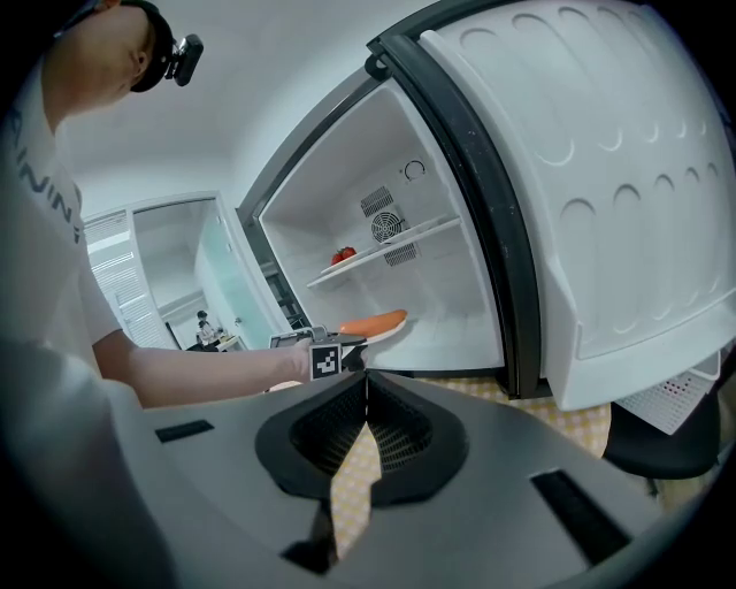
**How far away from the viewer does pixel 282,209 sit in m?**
Approx. 0.331 m.

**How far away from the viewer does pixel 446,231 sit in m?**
Approx. 0.347 m.

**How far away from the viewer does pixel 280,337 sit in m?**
Approx. 0.276 m.

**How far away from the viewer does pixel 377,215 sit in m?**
Approx. 0.400 m.

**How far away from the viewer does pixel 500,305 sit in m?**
Approx. 0.141 m.

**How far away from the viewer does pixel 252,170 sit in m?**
Approx. 1.223 m.

